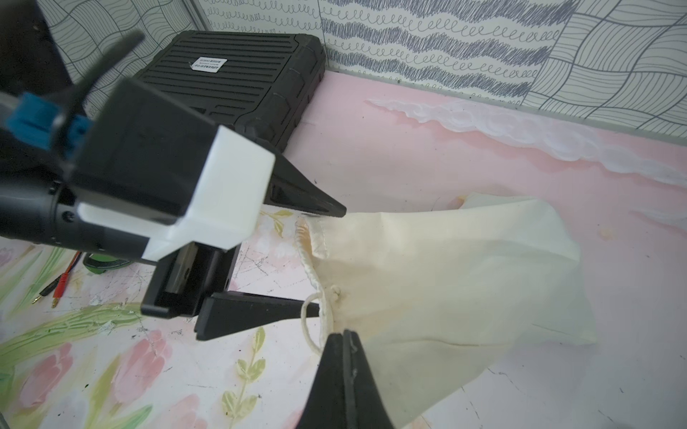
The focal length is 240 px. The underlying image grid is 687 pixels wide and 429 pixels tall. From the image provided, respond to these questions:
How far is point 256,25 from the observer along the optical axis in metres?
0.60

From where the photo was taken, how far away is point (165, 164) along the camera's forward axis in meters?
0.07

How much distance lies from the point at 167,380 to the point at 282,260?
0.608ft

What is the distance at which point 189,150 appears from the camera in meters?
0.07

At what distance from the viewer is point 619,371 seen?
0.24m

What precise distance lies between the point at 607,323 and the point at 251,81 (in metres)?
0.59

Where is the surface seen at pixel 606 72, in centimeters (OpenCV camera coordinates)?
(39.7, -19.0, 35.7)

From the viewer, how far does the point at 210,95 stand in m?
0.43

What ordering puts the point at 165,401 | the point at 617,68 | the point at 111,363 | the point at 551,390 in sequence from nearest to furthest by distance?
the point at 551,390 < the point at 165,401 < the point at 111,363 < the point at 617,68

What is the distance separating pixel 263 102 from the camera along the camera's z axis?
1.305 feet

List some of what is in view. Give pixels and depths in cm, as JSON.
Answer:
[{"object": "black ribbed case", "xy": [238, 74], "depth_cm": 45.1}]

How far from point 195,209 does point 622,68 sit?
56.2 cm

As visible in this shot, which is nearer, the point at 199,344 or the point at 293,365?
the point at 293,365

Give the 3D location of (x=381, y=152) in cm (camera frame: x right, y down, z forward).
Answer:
(7.1, -9.2, 41.6)

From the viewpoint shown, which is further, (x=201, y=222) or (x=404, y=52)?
(x=404, y=52)

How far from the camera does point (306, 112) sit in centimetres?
49.4

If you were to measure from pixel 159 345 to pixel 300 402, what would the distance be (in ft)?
0.65

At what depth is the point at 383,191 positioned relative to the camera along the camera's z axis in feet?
1.24
